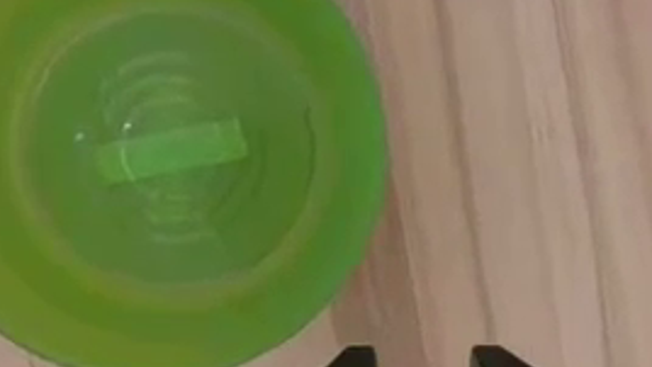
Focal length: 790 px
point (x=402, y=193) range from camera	25.7 cm
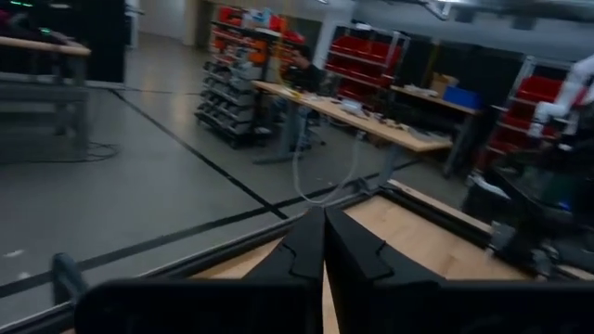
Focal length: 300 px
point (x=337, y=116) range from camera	265.0 cm
